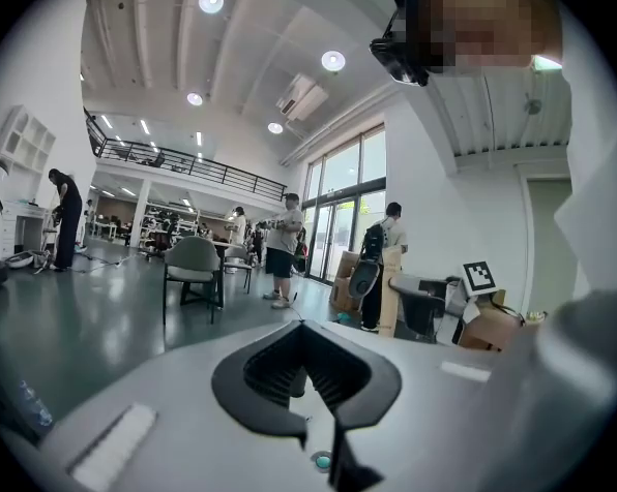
estimated 3D distance, the surface at (259, 170) to the surface at (168, 232) ... 4.4 meters
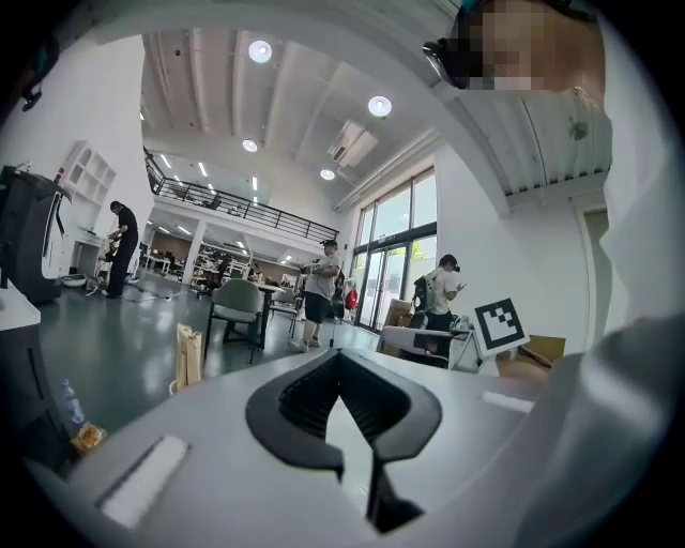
estimated 3D distance, the surface at (201, 367) to the surface at (214, 199) ... 6.8 meters
